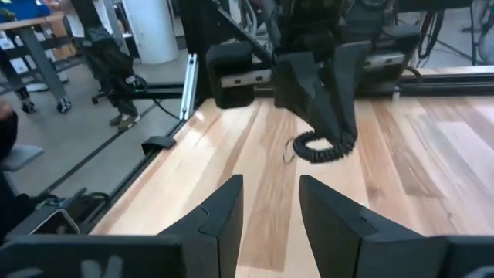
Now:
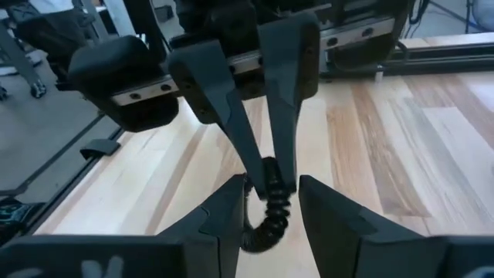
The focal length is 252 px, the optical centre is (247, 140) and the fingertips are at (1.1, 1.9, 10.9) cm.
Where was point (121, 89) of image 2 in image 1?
[229, 76]
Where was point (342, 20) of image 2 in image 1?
[374, 51]
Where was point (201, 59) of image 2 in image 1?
[298, 62]
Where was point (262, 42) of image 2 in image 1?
[335, 56]
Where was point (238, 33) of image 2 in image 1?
[318, 50]
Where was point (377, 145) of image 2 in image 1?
[398, 149]
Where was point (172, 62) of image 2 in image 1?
[279, 63]
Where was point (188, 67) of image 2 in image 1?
[291, 64]
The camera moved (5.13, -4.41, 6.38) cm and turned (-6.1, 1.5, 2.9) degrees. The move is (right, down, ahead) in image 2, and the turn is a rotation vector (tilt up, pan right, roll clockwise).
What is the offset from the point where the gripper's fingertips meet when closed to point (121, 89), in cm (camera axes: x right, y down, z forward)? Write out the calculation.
Same point in image 1: (229, 76)
Lens distortion: small
Corrected for the turn = (229, 76) rotated by (6.1, -1.5, -2.9) degrees = (218, 48)
Disparity in x = 218 - 121 = 97 px
Pixels from centre = 218 - 247 = -29 px
Depth = (focal length × move right - pixels from centre × move ahead) / disparity = (252 × 5.13 - (-29) × 6.38) / 97 = (1292.76 - (-185.02)) / 97 = 1477.78 / 97 = 15.2 cm
Right of the camera = (x - centre x) × depth / focal length = (121 - 247) × 15.2 / 252 = -7.6 cm
Down from the camera = (y - centre y) × depth / focal length = (89 - 140) × 15.2 / 252 = -3.1 cm
Offset = (right, down, depth) - fingertips = (-7.6, -3.1, 15.2) - (1.1, 1.9, 10.9) = (-8.7, -5.0, 4.3) cm
Would closing now pinch that exact spot? no
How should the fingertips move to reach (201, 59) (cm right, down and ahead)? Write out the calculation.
Same point in image 1: (298, 62)
Lens distortion: small
Corrected for the turn = (298, 62) rotated by (6.1, -1.5, -2.9) degrees = (288, 30)
Disparity in x = 288 - 201 = 87 px
Pixels from centre = 288 - 247 = 41 px
Depth = (focal length × move right - pixels from centre × move ahead) / disparity = (252 × 5.13 - 41 × 6.38) / 87 = (1292.76 - 261.58) / 87 = 1031.18 / 87 = 11.9 cm
Right of the camera = (x - centre x) × depth / focal length = (201 - 247) × 11.9 / 252 = -2.2 cm
Down from the camera = (y - centre y) × depth / focal length = (59 - 140) × 11.9 / 252 = -3.8 cm
Offset = (right, down, depth) - fingertips = (-2.2, -3.8, 11.9) - (1.1, 1.9, 10.9) = (-3.3, -5.7, 1.0) cm
Would closing now pinch that exact spot? no
